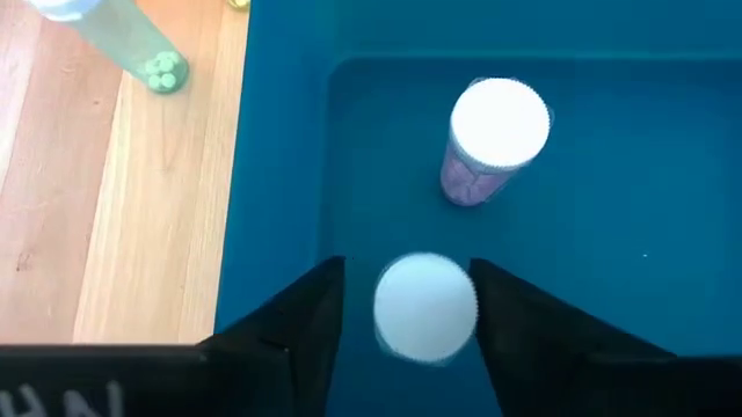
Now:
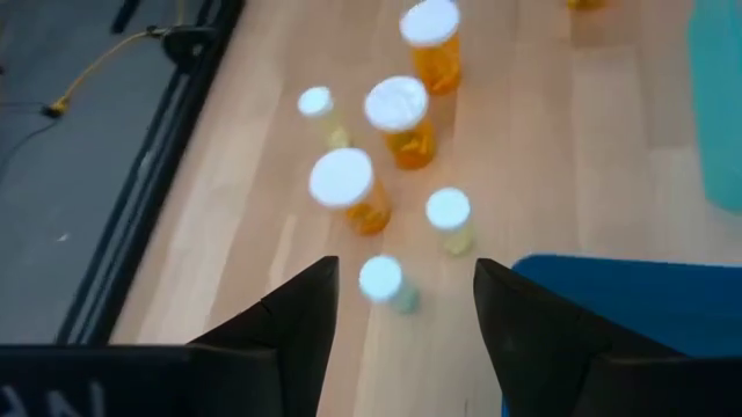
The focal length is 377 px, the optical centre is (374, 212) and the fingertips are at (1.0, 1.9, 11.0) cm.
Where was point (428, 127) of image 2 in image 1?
out of view
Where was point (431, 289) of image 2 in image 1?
[208, 58]
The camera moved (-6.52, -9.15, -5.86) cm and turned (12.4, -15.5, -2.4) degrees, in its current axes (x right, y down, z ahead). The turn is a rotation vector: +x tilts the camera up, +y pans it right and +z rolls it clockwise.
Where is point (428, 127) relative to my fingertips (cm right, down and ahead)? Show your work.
In image 1: out of view, so can't triangulate
Depth by eye ≈ 28.1 cm
Right of the camera = (x - centre x) · depth / focal length = (428 - 374) · 28.1 / 377 = 4.0 cm
Down from the camera = (y - centre y) · depth / focal length = (127 - 212) · 28.1 / 377 = -6.3 cm
From the fingertips = (right, down, depth) - fingertips = (4.0, -6.3, 28.1) - (1.0, 1.9, 11.0) = (3.0, -8.2, 17.1) cm
Is that point where the fingertips would close? no
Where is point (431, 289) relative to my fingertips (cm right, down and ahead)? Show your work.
In image 1: (208, 58)
Lens distortion: small
With the camera's turn undone = (208, 58) rotated by (-12.4, 15.5, 2.4) degrees = (330, 151)
Shift in y = 151 - 289 = -138 px
Pixels from centre = 151 - 212 = -61 px
Depth = (focal length · move down - pixels from centre · move ahead) / shift = (377 · (-9.15) - (-61) · (-5.86)) / (-138) = (-3449.55 - 357.46) / (-138) = -3807.01 / (-138) = 27.6 cm
Right of the camera = (x - centre x) · depth / focal length = (431 - 374) · 27.6 / 377 = 4.2 cm
Down from the camera = (y - centre y) · depth / focal length = (289 - 212) · 27.6 / 377 = 5.6 cm
From the fingertips = (right, down, depth) - fingertips = (4.2, 5.6, 27.6) - (1.0, 1.9, 11.0) = (3.2, 3.7, 16.6) cm
Is that point where the fingertips would close? no
